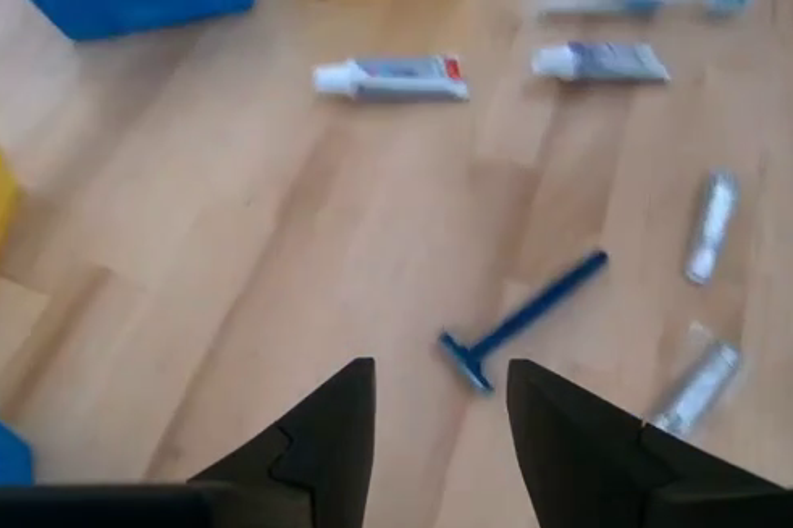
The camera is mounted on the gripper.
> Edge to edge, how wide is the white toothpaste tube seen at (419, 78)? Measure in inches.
approximately 1.0 inches
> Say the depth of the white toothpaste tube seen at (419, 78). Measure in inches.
approximately 13.3 inches
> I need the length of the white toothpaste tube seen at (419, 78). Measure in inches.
approximately 3.9 inches
